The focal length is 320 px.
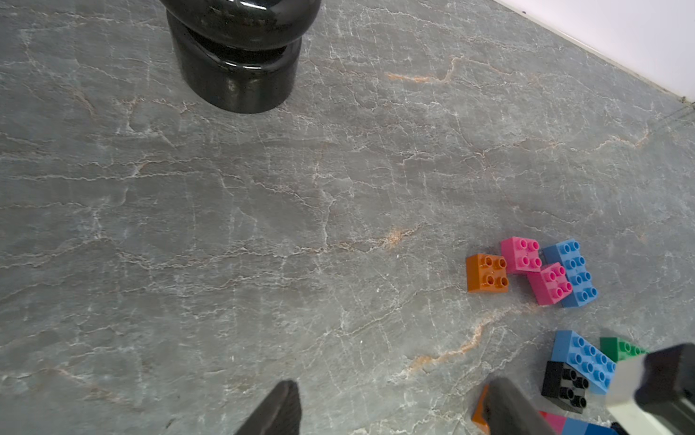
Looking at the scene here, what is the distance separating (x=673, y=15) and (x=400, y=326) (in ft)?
2.12

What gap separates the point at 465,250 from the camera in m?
0.30

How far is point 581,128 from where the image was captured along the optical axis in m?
0.42

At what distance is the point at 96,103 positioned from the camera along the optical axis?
25.0 cm

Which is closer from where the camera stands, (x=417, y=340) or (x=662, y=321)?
(x=417, y=340)

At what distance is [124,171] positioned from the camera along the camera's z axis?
0.24 meters

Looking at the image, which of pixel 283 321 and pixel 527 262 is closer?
pixel 283 321

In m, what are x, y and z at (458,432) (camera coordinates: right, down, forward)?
(0.092, 0.165, 0.251)

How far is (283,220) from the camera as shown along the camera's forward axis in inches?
10.34

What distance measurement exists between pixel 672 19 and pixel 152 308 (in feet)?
2.56

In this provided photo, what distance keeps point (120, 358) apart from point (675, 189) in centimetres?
72.9

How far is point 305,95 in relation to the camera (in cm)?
30.2

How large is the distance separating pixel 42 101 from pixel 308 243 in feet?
0.64

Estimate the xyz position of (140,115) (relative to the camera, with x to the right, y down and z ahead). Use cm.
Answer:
(-14.9, -7.0, 25.6)

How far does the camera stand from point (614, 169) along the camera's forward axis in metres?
0.42

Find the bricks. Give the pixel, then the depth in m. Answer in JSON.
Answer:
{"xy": [550, 284], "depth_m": 0.298}

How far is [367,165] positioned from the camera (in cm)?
29.9
